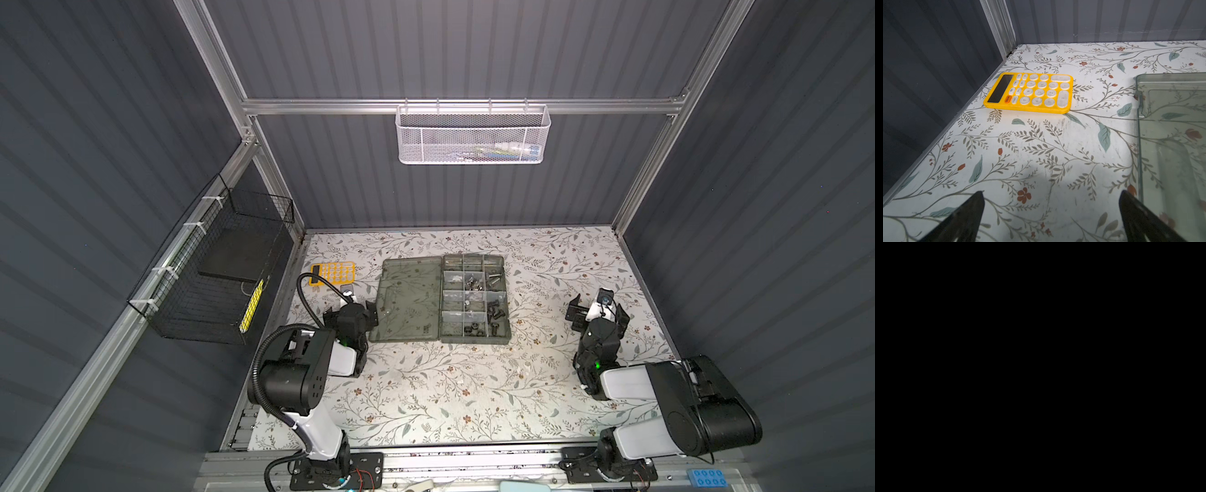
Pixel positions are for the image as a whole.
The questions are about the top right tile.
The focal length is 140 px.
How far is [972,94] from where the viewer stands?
1.181ft

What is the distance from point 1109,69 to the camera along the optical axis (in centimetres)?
25.3

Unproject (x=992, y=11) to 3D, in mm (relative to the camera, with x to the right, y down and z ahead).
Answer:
(-137, -273, 370)

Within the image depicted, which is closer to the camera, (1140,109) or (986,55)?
(1140,109)

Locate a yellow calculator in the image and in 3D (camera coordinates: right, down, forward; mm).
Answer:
[1031, 92], at (-21, -44, 225)

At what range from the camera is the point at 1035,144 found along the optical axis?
0.589ft

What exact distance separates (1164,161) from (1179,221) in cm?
4.9

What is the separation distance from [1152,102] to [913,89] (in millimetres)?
385

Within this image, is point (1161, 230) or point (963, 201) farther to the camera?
point (963, 201)

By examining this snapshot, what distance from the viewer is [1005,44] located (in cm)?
42.9

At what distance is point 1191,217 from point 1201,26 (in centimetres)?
38.7

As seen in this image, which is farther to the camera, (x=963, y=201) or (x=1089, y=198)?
(x=963, y=201)

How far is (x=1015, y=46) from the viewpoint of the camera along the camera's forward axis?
0.448m

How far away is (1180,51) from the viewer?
0.814 ft

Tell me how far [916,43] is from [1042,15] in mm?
285

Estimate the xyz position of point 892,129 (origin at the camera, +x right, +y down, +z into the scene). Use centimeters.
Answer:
(-24.1, 1.3, 22.8)

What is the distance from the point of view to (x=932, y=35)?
0.263 m

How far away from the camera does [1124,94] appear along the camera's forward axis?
205 millimetres
